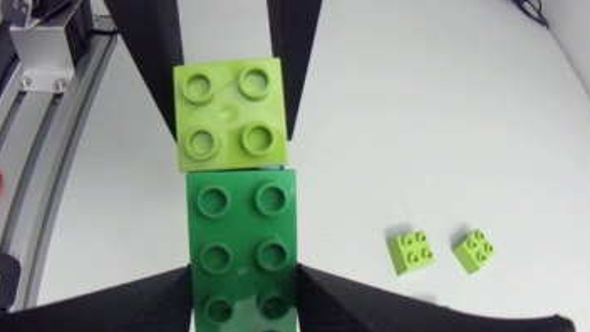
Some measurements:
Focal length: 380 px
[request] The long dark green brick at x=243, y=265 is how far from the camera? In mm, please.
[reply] From the lens, the long dark green brick at x=243, y=265 is about 106 millimeters away.
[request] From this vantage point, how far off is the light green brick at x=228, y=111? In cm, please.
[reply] The distance between the lens and the light green brick at x=228, y=111 is 10.4 centimeters.
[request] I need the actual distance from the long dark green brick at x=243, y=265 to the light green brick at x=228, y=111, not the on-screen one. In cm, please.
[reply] A string stretched from the long dark green brick at x=243, y=265 to the light green brick at x=228, y=111 would measure 4.4 centimeters.
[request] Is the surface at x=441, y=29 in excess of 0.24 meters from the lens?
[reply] Yep.
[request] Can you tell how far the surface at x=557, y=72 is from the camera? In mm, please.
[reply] The surface at x=557, y=72 appears at a camera distance of 633 millimeters.
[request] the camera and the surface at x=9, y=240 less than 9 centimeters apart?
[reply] Nope.
